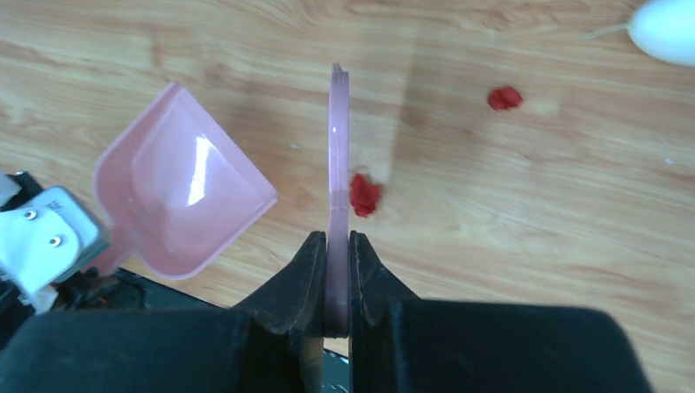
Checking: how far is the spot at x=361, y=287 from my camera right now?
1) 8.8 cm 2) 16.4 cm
1)
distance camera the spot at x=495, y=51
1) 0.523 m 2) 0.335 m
2)
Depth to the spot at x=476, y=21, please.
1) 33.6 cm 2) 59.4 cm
1)
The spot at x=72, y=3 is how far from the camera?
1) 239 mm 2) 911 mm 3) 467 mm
3)
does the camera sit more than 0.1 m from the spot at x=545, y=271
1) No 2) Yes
2)
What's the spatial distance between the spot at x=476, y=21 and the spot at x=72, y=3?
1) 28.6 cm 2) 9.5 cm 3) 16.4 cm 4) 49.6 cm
4)
